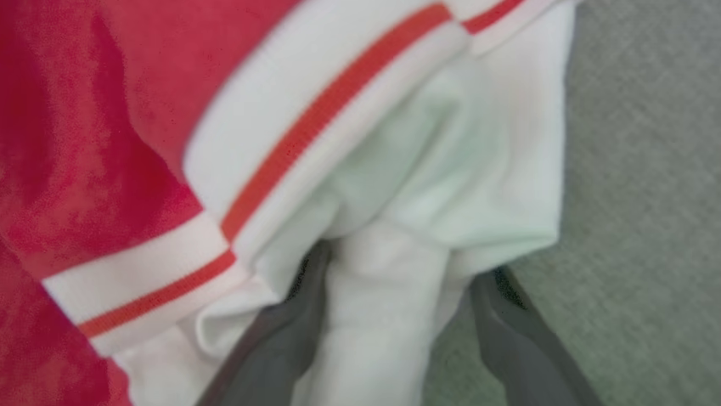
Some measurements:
The spot at 224,312 from the spot at 473,94, distance? I need it in cm.

About 6cm

Estimate depth: the spot at 496,312. I need it in cm.

About 8cm

Given 5.1cm, is the spot at 386,192 nearer the camera than that?

No

How far into the scene is the spot at 254,184, counting from the camera? I need it in cm.

About 7cm

Estimate how far from the lens the spot at 513,126 is. I need it in cm.

About 8cm

i need the depth for the spot at 224,312
I need it in cm.

About 9cm

From the camera, how far is the spot at 473,94? I need it in cm.

About 7cm

what is distance between the spot at 513,126 and the spot at 386,192
I need it in cm.

About 3cm

